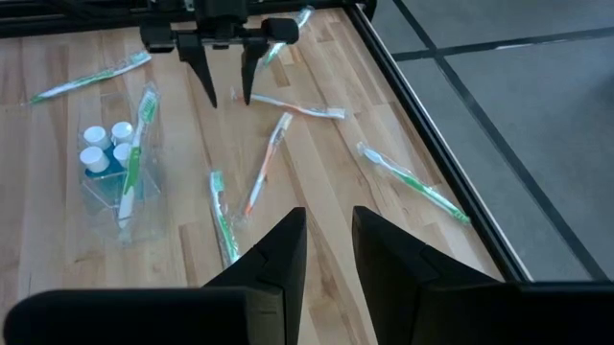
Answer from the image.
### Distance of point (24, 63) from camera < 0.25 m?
no

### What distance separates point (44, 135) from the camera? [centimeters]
44.6

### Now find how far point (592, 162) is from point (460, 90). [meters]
0.800

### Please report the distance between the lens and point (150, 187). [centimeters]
43.0

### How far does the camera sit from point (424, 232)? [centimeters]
44.9

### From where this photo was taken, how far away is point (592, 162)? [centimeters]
170.5

